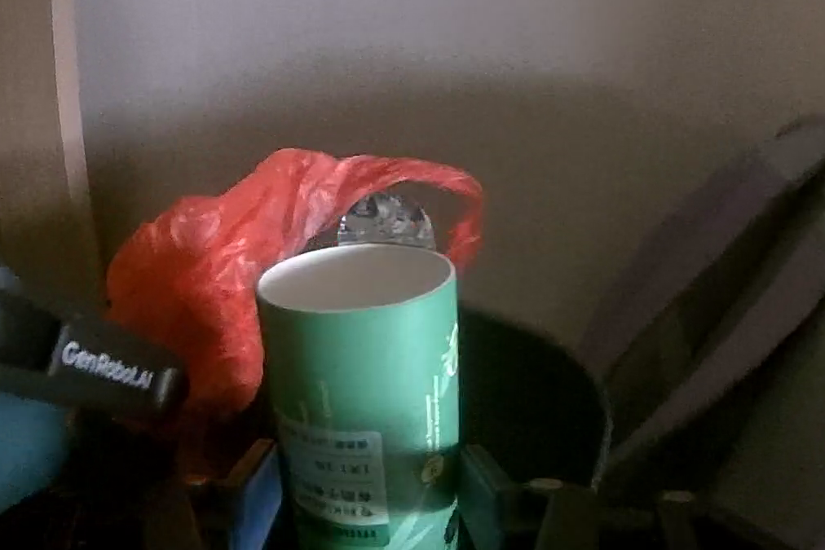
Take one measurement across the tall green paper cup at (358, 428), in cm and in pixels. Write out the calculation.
True size: about 3.9 cm
Endpoints: (275, 429), (459, 427)
Size in the image = sqrt((459 - 275)^2 + (429 - 427)^2) = 184 px
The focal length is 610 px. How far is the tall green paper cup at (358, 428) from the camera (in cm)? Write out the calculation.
Distance from the camera = focal length * true size / size in the image = 610 * 3.9 / 184 = 12.9 cm
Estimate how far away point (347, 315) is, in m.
0.112
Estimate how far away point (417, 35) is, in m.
0.478
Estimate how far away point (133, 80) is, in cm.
59.2
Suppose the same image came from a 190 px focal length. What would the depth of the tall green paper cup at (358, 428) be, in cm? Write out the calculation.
Distance from the camera = focal length * true size / size in the image = 190 * 3.9 / 184 = 4.0 cm
